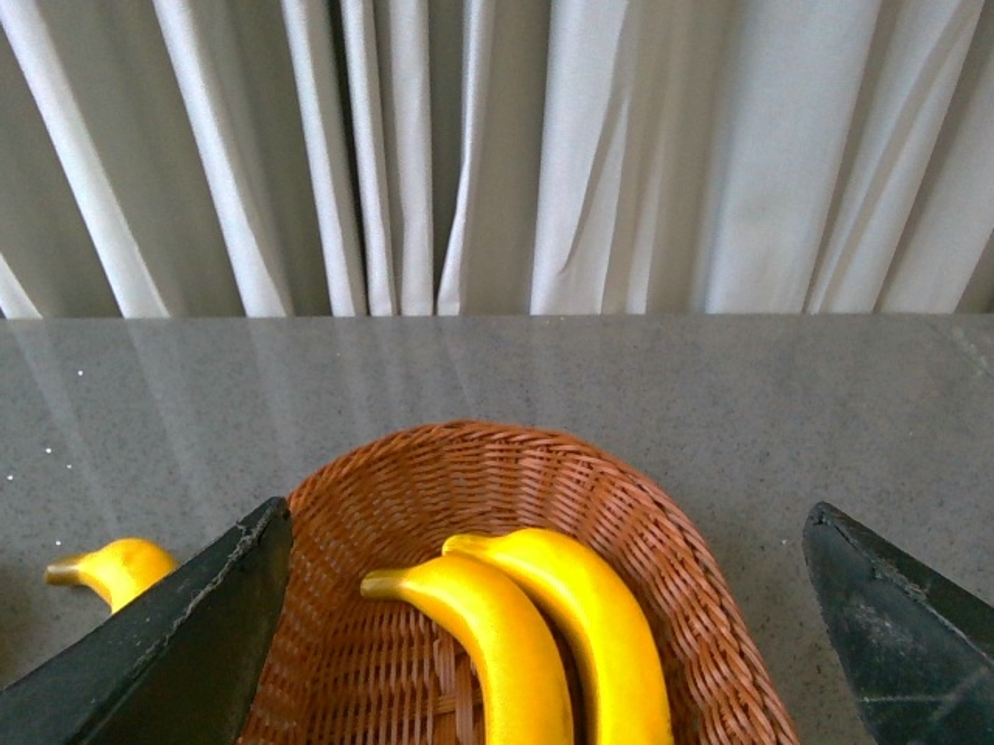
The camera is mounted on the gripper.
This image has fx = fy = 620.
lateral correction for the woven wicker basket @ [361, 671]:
left
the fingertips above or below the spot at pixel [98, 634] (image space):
above
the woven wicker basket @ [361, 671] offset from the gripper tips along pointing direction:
12.2 cm
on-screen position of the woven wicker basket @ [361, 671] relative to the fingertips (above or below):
below
